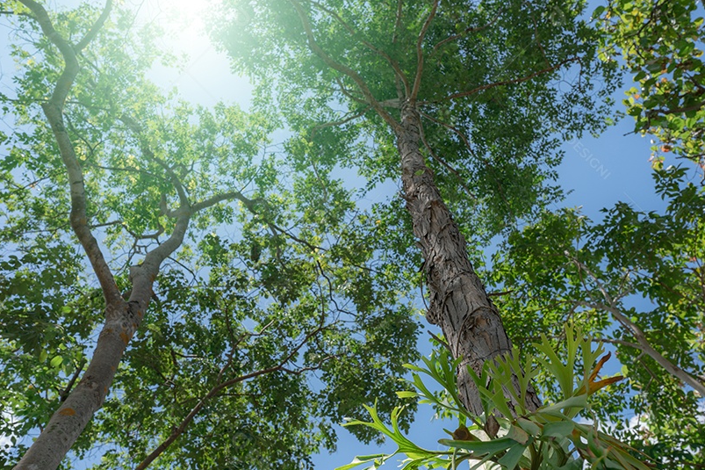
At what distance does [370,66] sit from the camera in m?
7.52

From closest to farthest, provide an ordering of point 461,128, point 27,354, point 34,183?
point 27,354
point 34,183
point 461,128

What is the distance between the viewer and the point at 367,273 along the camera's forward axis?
790 cm

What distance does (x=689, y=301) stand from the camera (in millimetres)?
5989

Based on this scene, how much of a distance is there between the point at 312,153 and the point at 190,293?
3.24 metres

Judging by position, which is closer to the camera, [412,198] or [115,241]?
[412,198]

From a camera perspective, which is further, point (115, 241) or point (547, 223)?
point (115, 241)

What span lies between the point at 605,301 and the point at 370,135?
4.97 m

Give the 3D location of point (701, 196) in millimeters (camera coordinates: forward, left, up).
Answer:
(5364, -4153, 463)

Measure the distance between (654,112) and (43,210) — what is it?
27.7 ft

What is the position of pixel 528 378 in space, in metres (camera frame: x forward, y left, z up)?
(1.23, -0.48, -0.39)

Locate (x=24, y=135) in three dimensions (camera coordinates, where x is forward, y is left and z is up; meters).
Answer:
(6.51, 4.88, 1.48)

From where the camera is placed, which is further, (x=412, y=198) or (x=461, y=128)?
(x=461, y=128)

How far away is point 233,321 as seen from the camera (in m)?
7.78

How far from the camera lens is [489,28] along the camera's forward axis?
23.4 feet

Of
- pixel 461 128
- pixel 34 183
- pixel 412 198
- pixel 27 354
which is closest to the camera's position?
pixel 412 198

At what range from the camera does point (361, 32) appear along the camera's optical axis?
7.23 m

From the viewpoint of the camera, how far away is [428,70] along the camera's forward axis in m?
7.25

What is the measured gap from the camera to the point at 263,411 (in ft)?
24.1

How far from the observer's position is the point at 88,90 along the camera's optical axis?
723 centimetres

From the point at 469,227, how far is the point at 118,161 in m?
6.63

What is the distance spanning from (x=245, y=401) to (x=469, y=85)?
634cm

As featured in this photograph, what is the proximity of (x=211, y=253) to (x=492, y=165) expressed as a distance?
5.14 m
